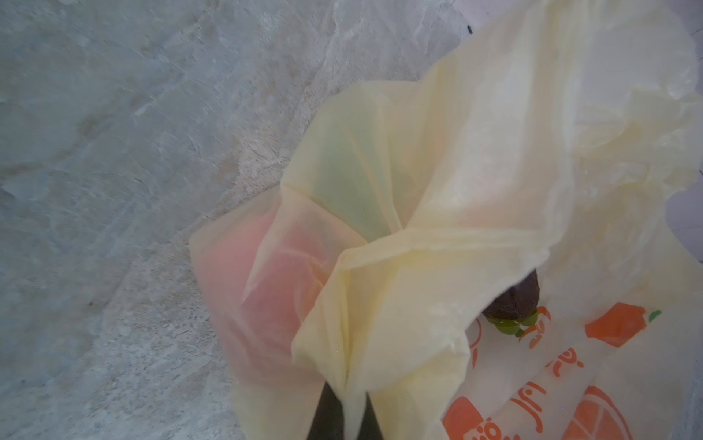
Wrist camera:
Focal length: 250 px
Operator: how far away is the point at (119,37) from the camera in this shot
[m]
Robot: 0.153 m.
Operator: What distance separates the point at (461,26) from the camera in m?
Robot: 0.303 m.
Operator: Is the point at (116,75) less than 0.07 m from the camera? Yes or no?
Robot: No.
